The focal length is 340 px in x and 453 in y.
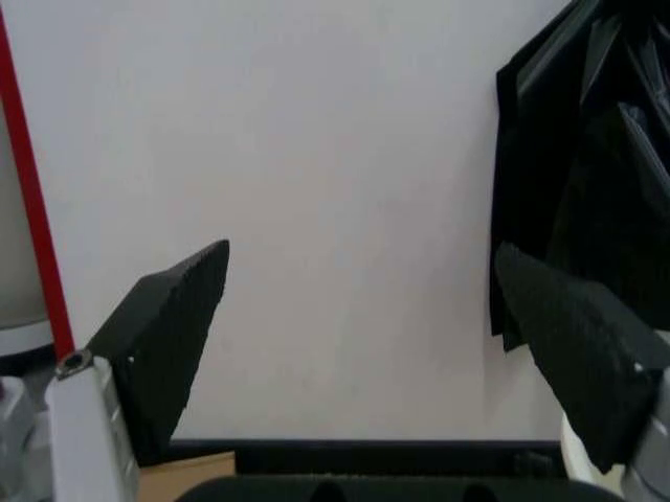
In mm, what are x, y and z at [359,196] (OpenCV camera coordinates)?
(34, -57, 442)

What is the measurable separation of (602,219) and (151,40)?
566 mm

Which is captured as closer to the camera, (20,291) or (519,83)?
(519,83)

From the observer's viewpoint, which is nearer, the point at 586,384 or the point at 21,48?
the point at 586,384

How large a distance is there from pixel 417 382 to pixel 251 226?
29.4 centimetres

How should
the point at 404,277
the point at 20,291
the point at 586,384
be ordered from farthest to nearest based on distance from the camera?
the point at 20,291, the point at 404,277, the point at 586,384

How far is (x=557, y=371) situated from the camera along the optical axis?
0.09 m

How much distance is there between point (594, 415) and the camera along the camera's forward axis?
0.263 ft

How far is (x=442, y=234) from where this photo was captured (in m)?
0.45

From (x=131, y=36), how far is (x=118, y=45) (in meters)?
0.02

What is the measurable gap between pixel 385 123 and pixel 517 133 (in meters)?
0.15

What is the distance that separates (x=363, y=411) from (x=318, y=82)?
0.36 meters

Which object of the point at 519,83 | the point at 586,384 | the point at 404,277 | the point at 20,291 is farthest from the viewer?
the point at 20,291

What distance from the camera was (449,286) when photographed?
0.47 meters

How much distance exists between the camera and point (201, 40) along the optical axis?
402 mm

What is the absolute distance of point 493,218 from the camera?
0.43 m

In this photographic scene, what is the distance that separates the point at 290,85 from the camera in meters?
0.41

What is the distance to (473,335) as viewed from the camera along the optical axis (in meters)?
0.48

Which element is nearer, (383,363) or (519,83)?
(519,83)

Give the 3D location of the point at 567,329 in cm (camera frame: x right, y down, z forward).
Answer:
(6.1, 1.5, 8.7)

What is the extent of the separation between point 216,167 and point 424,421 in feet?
1.35

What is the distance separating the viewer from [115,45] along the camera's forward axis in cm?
40.4

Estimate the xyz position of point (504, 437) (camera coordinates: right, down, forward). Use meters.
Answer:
(0.265, 0.213, 0.524)
